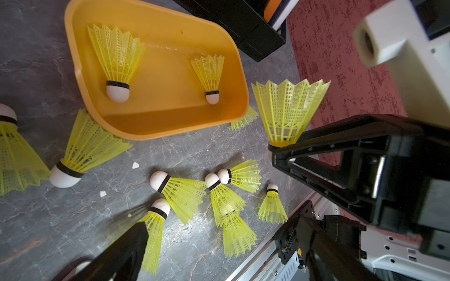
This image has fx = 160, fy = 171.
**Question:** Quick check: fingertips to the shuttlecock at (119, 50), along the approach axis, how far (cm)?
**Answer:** 15.6 centimeters

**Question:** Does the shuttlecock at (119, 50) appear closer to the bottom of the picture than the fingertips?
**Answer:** no

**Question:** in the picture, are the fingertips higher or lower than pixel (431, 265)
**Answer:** higher

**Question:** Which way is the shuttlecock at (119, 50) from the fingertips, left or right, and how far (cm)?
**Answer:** left by 12.6 centimeters

